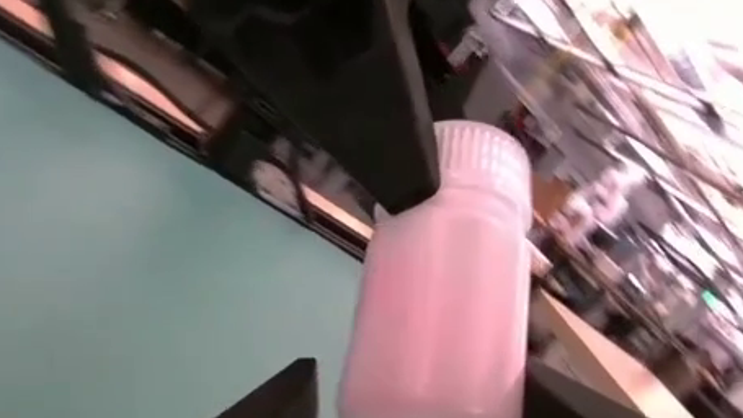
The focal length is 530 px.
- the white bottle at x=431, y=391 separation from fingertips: 1.5 centimetres.
